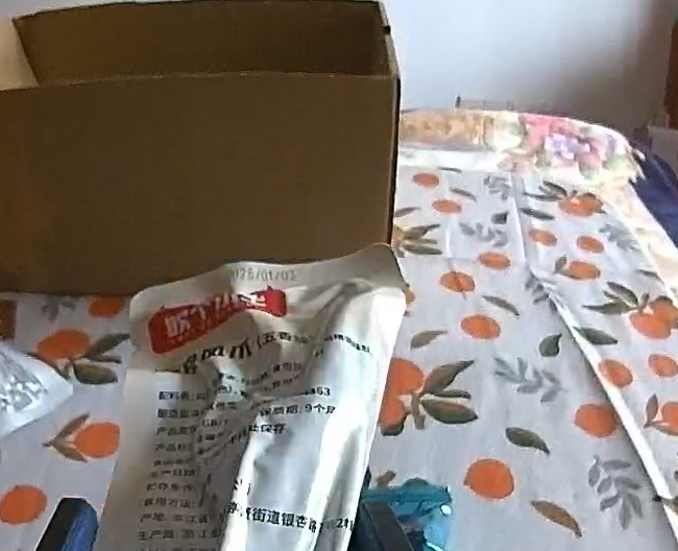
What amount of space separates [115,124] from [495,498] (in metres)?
0.227

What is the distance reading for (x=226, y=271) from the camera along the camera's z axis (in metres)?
0.166

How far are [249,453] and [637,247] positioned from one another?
14.91 inches

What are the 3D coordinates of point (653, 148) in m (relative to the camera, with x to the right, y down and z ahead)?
(1.018, -0.420, 1.863)

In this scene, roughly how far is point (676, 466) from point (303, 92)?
22.9cm

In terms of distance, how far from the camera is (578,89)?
6.790 ft

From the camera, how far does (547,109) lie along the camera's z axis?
2.117m

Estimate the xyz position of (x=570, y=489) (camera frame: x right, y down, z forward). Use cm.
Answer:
(9.6, 8.3, 23.8)

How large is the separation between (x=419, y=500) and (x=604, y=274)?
0.718ft

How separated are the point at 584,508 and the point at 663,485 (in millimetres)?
44

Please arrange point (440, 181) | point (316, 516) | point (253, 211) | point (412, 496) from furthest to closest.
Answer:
point (440, 181) → point (253, 211) → point (412, 496) → point (316, 516)

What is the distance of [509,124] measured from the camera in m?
1.322

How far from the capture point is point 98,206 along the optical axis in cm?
29.9

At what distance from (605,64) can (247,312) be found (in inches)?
87.53

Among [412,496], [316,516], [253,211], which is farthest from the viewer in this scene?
[253,211]

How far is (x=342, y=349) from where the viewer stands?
13.5 cm

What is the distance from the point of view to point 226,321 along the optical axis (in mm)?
153

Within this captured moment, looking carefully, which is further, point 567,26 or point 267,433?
point 567,26

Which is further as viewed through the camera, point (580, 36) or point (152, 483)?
point (580, 36)

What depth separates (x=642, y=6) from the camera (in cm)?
189.3

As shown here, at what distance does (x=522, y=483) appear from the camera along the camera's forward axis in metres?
0.240

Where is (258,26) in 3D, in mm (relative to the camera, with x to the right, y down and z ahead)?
(-56, -192, 466)

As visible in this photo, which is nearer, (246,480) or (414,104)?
(246,480)
